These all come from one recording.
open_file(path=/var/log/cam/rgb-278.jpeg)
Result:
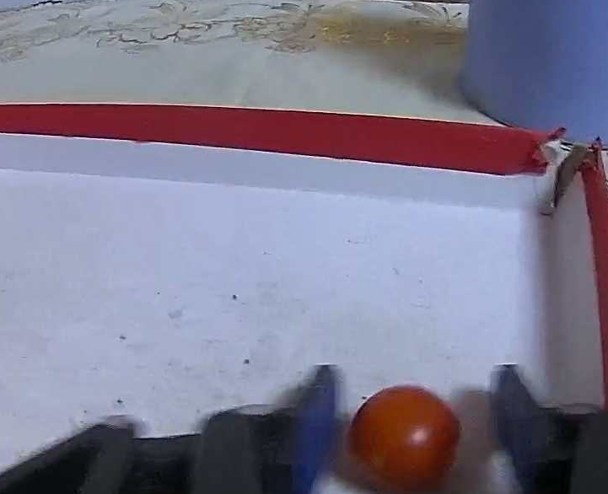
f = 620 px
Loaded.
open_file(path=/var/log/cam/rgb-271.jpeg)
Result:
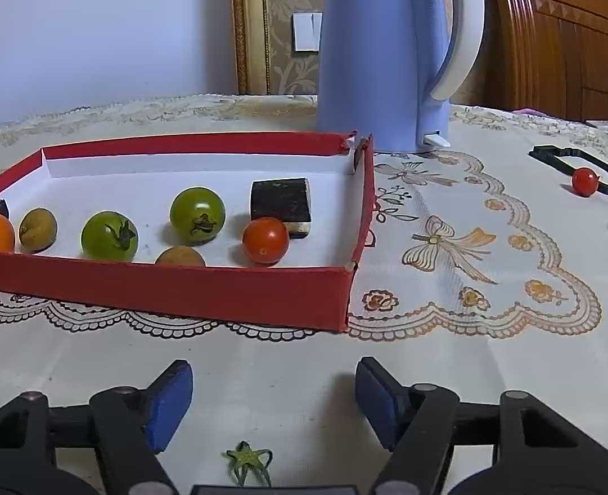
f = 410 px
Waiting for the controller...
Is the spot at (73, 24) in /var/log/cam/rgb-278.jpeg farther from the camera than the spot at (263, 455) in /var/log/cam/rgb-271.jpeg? Yes
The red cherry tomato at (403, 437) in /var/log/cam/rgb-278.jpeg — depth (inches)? 5.5
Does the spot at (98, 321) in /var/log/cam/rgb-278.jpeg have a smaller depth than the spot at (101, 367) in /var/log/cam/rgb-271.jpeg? No
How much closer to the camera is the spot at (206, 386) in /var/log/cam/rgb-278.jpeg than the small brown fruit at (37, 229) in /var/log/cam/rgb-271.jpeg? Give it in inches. 2.4
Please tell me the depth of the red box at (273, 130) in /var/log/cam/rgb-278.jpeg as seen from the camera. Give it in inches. 10.2
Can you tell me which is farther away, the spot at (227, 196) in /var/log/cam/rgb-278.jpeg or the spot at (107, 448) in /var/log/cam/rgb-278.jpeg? spot at (227, 196) in /var/log/cam/rgb-278.jpeg
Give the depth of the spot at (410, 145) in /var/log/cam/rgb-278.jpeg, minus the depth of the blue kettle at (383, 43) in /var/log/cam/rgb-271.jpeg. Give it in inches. -4.7
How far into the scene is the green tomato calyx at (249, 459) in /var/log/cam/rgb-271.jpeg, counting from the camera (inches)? 5.3
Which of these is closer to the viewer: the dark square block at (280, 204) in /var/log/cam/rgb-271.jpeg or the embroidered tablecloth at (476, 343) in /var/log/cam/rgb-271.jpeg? embroidered tablecloth
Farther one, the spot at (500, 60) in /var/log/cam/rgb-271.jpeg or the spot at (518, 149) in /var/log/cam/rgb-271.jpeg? spot at (500, 60) in /var/log/cam/rgb-271.jpeg
